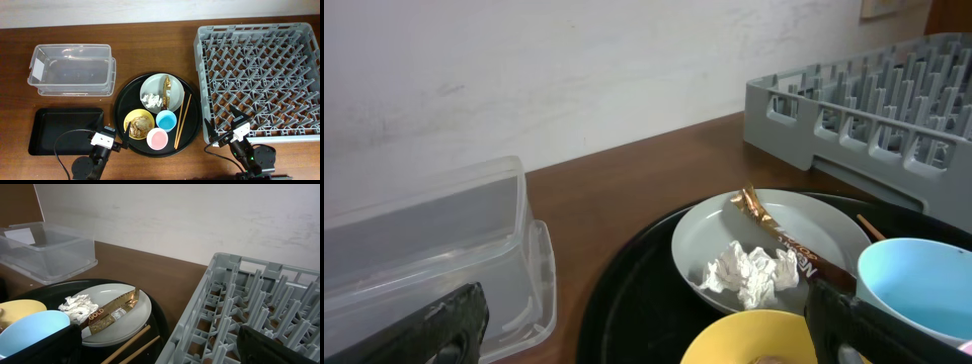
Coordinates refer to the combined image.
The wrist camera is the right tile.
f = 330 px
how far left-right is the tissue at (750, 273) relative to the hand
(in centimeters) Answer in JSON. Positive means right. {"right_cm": 8.5}
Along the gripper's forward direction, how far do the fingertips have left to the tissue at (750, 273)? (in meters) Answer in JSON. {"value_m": 0.143}
